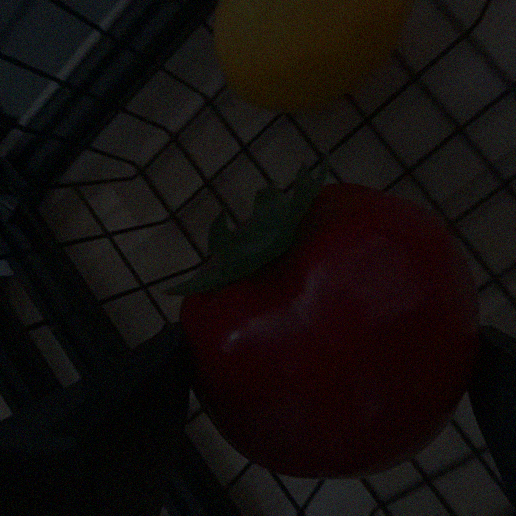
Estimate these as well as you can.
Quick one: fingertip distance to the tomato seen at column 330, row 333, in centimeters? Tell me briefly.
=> About 2.7 centimetres straight-line.
